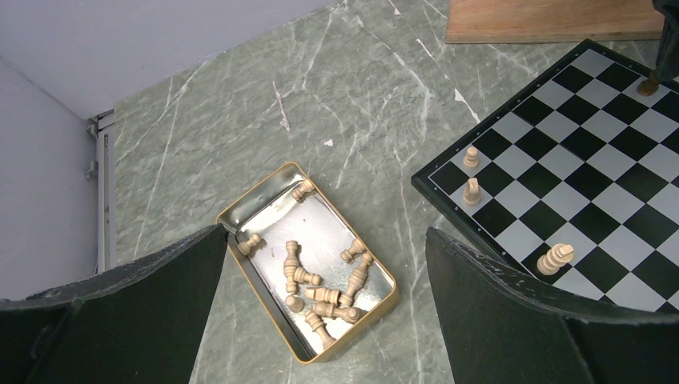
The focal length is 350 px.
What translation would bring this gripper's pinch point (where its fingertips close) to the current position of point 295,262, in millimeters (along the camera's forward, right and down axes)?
(235, -42, 58)

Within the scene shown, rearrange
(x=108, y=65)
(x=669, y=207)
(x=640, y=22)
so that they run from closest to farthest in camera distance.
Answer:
1. (x=669, y=207)
2. (x=640, y=22)
3. (x=108, y=65)

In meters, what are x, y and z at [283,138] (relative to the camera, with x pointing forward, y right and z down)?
(0.482, -0.077, -0.077)

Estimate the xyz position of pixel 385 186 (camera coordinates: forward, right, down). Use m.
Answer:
(0.414, 0.056, -0.009)

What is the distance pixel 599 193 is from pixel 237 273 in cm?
39.7

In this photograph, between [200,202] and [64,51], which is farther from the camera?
[64,51]

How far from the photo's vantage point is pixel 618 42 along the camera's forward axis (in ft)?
1.393

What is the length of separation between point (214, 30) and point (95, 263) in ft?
1.322

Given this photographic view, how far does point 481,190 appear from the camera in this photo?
36.7 centimetres

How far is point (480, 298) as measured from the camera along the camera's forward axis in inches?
3.59

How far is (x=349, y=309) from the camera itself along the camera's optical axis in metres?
0.338

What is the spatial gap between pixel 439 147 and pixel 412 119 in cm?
5.4

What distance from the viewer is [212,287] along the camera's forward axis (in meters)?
0.136

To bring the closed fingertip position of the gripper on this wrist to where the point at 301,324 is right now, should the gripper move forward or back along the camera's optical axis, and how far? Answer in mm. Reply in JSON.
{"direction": "forward", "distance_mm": 216}

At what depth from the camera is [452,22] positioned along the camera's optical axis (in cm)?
48.4

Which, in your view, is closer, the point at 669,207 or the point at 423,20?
the point at 669,207

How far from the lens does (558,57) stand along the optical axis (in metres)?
0.435

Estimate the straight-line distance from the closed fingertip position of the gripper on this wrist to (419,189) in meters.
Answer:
0.260

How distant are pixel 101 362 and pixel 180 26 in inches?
23.22

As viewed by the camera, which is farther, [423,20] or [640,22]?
[423,20]

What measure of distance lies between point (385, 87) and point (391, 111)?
0.139 ft

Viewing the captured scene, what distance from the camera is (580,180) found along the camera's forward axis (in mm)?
348

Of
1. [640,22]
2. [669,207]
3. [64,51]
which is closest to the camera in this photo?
[669,207]

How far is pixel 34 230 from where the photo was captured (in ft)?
1.427

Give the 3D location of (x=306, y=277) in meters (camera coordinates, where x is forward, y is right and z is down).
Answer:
(0.376, -0.035, 0.090)

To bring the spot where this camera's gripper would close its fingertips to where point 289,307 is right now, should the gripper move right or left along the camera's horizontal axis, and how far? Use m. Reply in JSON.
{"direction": "left", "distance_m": 0.046}

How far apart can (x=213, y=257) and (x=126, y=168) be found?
48.5 centimetres
